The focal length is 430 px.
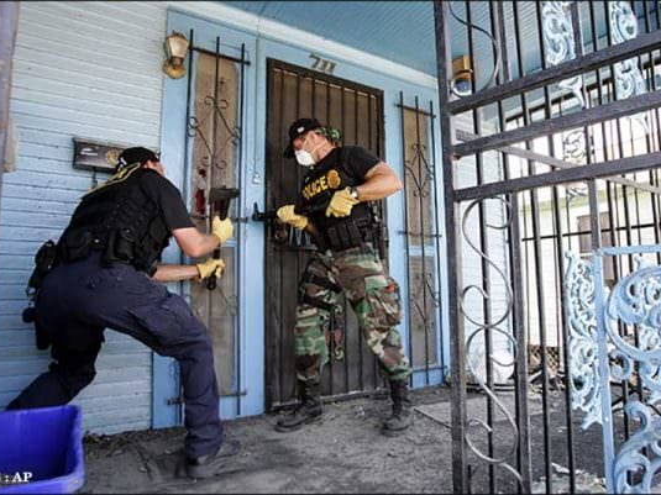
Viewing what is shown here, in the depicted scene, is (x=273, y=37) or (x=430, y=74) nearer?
(x=273, y=37)

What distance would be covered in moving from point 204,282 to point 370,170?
1294 millimetres

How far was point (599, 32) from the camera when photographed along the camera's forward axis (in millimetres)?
3725

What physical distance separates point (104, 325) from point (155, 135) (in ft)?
4.68

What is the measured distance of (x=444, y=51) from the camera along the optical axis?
1771 mm

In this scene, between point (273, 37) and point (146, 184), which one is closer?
point (146, 184)

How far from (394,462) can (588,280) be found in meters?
1.35

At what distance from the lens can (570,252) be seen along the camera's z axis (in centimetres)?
225

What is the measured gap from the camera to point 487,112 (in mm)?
5048

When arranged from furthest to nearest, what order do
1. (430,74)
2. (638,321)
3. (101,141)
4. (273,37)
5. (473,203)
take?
(430,74)
(273,37)
(101,141)
(473,203)
(638,321)

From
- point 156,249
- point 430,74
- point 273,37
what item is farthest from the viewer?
point 430,74

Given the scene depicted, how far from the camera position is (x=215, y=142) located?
9.75 feet

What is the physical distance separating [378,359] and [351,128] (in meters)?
1.99

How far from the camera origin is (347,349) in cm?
340

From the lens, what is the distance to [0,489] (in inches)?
47.3

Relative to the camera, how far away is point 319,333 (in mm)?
2702

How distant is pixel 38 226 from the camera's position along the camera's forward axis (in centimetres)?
243

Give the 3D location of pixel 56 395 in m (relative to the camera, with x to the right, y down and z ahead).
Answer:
(-1.31, 0.71, 2.01)

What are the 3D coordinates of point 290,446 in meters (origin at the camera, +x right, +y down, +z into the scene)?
(-0.21, 1.04, 2.23)

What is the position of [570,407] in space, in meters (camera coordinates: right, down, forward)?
(0.86, 0.58, 1.55)

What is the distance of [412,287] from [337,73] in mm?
1935

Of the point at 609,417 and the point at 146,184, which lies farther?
the point at 146,184

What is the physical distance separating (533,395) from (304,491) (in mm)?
2603
